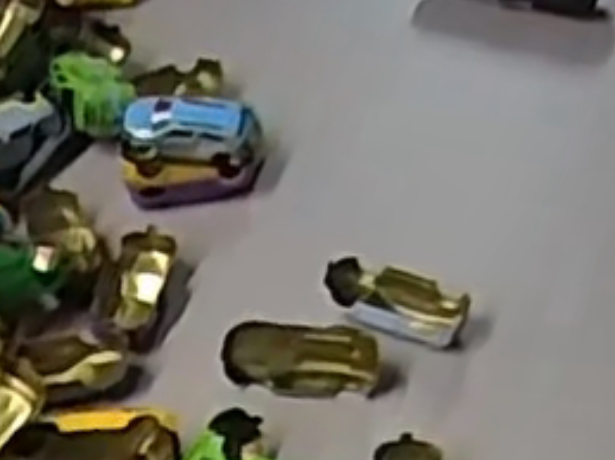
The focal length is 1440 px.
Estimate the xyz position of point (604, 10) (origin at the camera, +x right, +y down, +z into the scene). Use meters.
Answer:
(0.161, -0.119, 0.787)

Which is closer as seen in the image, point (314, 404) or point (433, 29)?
point (314, 404)

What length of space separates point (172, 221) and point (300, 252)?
0.068 metres

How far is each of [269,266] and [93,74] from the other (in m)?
0.144

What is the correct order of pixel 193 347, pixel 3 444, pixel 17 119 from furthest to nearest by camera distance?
pixel 17 119 > pixel 193 347 > pixel 3 444

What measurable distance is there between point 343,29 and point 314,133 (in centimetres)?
10.2

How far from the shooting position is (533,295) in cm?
62.8

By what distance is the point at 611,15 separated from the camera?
78.7cm

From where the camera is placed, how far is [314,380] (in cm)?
60.5

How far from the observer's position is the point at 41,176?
0.719 m

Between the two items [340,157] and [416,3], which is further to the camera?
[416,3]

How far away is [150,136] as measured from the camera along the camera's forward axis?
69.9 cm

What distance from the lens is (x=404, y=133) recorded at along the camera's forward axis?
28.85 inches

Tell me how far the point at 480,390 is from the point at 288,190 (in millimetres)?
159

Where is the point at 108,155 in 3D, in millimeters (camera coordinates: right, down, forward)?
(-100, -37, 726)

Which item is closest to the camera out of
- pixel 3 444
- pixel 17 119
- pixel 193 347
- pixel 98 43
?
pixel 3 444

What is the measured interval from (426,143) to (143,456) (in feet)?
0.801

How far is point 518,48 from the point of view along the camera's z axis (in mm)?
776

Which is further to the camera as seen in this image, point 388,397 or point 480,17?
point 480,17

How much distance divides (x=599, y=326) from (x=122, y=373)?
0.212 m

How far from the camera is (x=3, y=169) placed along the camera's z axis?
0.703 m

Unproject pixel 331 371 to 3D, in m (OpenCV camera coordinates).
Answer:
(0.010, 0.059, 0.603)

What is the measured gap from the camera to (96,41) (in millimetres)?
782
